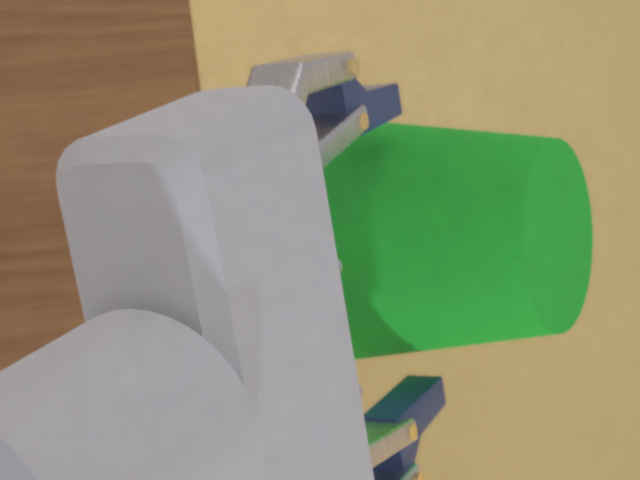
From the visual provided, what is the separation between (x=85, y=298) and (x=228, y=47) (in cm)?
97.1

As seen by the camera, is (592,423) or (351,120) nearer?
(351,120)

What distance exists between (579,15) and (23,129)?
2.919ft

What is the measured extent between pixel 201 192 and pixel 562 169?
15.0cm

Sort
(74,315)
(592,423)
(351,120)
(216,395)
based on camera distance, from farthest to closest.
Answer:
(592,423) > (74,315) > (351,120) > (216,395)

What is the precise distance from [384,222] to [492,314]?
0.130 ft

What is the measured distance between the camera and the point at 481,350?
1.264 meters

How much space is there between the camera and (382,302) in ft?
1.393

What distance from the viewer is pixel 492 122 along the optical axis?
130.8cm

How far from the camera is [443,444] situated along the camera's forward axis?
48.94 inches

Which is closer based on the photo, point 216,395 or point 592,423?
point 216,395

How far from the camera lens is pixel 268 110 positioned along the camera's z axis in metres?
0.345

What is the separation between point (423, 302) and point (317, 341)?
0.071 m

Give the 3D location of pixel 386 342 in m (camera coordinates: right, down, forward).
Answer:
(0.020, 0.030, 0.438)

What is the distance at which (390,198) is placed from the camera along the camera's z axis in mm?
420

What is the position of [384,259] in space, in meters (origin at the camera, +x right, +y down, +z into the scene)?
(0.018, 0.005, 0.419)

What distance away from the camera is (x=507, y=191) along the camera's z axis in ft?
1.338

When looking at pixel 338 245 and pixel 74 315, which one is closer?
pixel 338 245

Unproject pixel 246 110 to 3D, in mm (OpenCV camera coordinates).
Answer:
(-17, -30, 340)

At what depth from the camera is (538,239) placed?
414 mm

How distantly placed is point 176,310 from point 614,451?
39.10 inches

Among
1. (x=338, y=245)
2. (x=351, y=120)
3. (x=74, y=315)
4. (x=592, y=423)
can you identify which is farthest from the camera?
(x=592, y=423)

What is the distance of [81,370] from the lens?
0.969 feet
